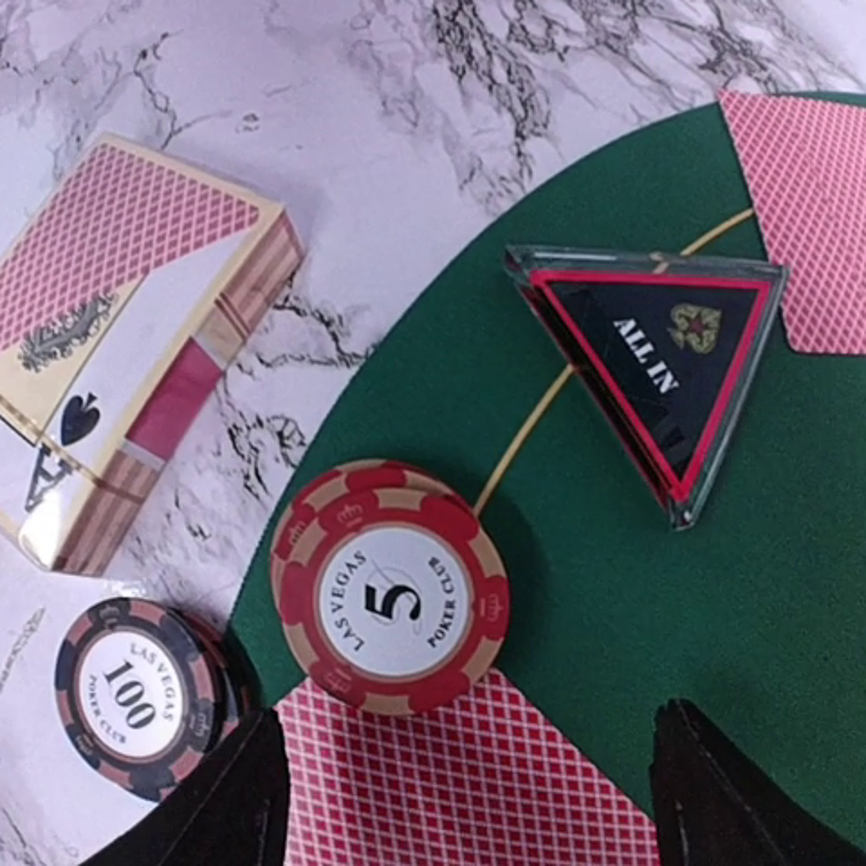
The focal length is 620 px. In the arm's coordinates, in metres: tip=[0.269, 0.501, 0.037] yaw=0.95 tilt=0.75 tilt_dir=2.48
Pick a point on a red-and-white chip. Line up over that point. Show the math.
Red-and-white chip: at (390, 572)
Spot straight below the gripper: (467, 723)
Offset right in the picture ≈ -0.014 m
Offset up in the picture ≈ 0.030 m
Picture right, in the arm's axes = (cos(yaw), sin(yaw)) = (cos(0.95), sin(0.95)) = (0.582, 0.813)
Picture up, in the arm's axes = (-sin(yaw), cos(yaw)) = (-0.813, 0.582)
Move = offset right * picture right + offset up * picture up = -0.014 * (0.582, 0.813) + 0.030 * (-0.813, 0.582) = (-0.033, 0.006) m
Target = tip + move = (0.269, 0.501) + (-0.033, 0.006) = (0.236, 0.507) m
Length of the move = sqrt((-0.033)^2 + 0.006^2) = 0.034 m
Lined up to begin with (within 0.02 m)? 0.034 >= 0.02, so no
